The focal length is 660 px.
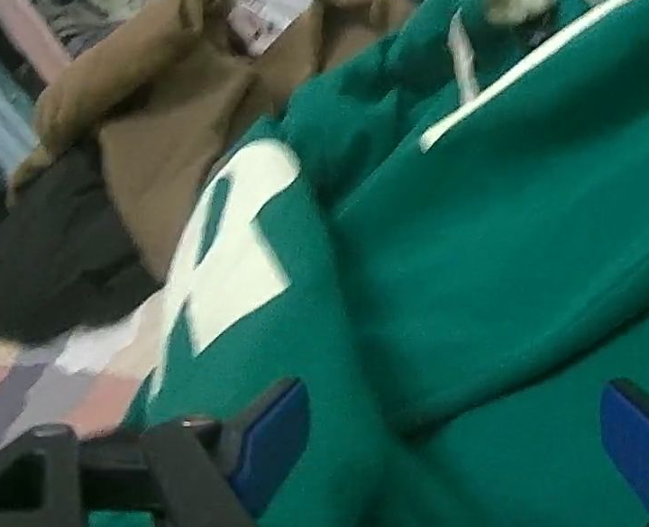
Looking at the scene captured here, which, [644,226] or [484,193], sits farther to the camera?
[484,193]

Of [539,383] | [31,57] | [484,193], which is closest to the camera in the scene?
[539,383]

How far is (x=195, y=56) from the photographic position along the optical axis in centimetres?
68.6

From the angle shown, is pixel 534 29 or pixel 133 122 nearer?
pixel 534 29

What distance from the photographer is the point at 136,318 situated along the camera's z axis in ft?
2.141

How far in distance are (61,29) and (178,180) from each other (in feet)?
4.791

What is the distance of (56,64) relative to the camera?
1658mm

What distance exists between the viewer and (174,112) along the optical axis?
686mm

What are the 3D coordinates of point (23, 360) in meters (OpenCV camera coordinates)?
(-0.404, 0.130, 0.814)

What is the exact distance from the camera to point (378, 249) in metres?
0.361

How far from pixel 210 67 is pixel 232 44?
84 millimetres

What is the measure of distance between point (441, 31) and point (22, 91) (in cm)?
159.1

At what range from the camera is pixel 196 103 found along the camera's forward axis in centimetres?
67.9

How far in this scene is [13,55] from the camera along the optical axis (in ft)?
5.554

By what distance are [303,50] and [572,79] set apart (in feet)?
1.562

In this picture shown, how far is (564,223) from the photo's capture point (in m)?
0.281

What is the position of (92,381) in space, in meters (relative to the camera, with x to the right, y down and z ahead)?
(-0.229, 0.114, 0.614)

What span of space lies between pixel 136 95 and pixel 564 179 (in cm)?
54.3

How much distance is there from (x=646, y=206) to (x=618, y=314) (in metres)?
0.061

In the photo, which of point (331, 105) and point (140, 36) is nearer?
point (331, 105)

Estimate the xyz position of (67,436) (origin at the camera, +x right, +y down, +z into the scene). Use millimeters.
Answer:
(-38, 25, 90)

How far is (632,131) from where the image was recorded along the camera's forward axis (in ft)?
0.966

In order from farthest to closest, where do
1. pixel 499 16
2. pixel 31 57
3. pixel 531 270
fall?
pixel 31 57
pixel 499 16
pixel 531 270
